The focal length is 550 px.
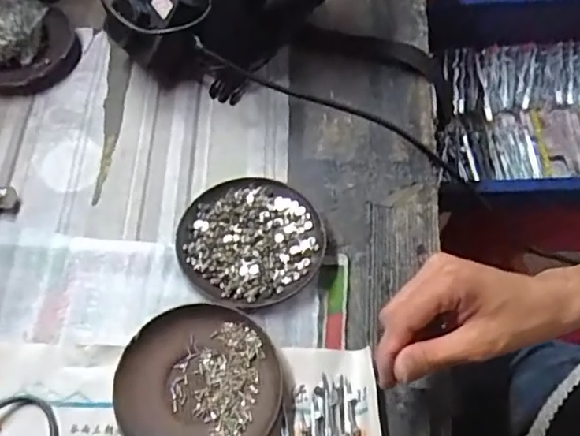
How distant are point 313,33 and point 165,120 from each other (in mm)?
168

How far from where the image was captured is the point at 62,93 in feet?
1.76

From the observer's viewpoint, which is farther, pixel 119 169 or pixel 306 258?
pixel 119 169

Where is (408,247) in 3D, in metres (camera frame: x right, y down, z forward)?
(0.095, 0.024, 0.449)

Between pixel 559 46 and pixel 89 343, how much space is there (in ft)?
2.24

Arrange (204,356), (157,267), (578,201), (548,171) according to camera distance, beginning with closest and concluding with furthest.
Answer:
(204,356) < (157,267) < (578,201) < (548,171)

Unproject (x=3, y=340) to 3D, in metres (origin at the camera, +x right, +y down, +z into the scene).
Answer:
(-0.220, 0.094, 0.404)

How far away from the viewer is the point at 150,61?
512 mm

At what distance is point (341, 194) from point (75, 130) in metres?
0.26

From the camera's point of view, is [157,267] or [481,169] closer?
[157,267]

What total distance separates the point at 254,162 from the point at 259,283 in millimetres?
124

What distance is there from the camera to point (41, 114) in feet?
1.74

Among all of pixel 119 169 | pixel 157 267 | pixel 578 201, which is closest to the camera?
pixel 157 267

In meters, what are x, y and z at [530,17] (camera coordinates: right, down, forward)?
(0.306, -0.255, 0.735)

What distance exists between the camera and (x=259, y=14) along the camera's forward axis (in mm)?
508

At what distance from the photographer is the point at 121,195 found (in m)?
0.48

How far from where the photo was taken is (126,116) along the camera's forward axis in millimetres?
520

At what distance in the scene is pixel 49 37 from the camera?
549 mm

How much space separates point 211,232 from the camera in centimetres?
44.3

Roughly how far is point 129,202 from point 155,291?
9.3 cm

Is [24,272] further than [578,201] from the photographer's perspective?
No

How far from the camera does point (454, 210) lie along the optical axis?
61.1 cm

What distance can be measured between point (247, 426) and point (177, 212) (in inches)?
7.56
